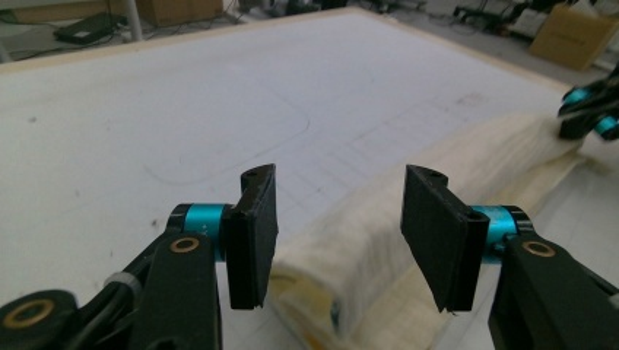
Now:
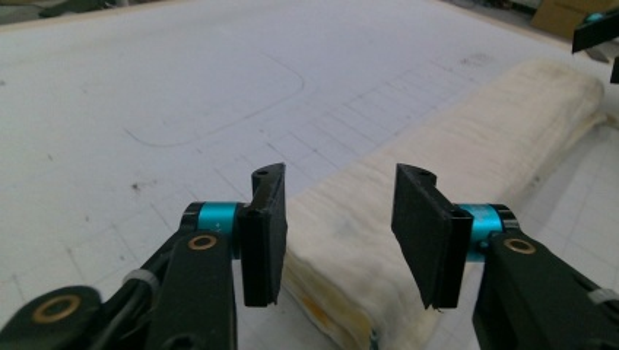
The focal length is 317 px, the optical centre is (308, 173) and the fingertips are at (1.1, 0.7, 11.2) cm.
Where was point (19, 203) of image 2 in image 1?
[51, 238]
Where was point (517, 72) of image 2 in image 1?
[507, 117]
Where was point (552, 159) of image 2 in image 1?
[536, 198]
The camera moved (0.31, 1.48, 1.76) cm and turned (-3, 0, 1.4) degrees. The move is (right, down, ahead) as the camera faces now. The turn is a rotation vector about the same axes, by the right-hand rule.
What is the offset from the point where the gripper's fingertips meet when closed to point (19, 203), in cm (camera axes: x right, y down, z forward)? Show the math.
In image 1: (51, 238)
Lens distortion: small
Without the rotation = (51, 238) rotated by (3, 0, -1.4) degrees = (55, 227)
Shift in x = 55 − 19 = 36 px
Pixels from centre = 55 − 308 = -253 px
Depth = (focal length × move right − pixels from centre × move ahead) / shift = (317 × 0.31 − (-253) × 1.76) / 36 = (98.27 − (-445.28)) / 36 = 543.55 / 36 = 15.1 cm
Right of the camera = (x − centre x) × depth / focal length = (19 − 308) × 15.1 / 317 = -13.8 cm
Down from the camera = (y − centre y) × depth / focal length = (203 − 173) × 15.1 / 317 = 1.4 cm
Offset = (right, down, depth) − fingertips = (-13.8, 1.4, 15.1) − (1.1, 0.7, 11.2) = (-14.9, 0.7, 3.9) cm
Is that point where the fingertips would close? no
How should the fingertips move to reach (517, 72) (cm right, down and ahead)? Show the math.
In image 1: (507, 117)
Lens distortion: small
Without the rotation = (507, 117) rotated by (3, 0, -1.4) degrees = (508, 95)
Shift in y = 95 − 72 = 23 px
Pixels from centre = 95 − 173 = -78 px
Depth = (focal length × move down − pixels from centre × move ahead) / shift = (317 × 1.48 − (-78) × 1.76) / 23 = (469.16 − (-137.28)) / 23 = 606.44 / 23 = 26.4 cm
Right of the camera ≈ 17.7 cm
Down from the camera ≈ -8.5 cm
Offset = (right, down, depth) − fingertips = (17.7, -8.5, 26.4) − (1.1, 0.7, 11.2) = (16.6, -9.2, 15.2) cm
Is that point where the fingertips would close? no
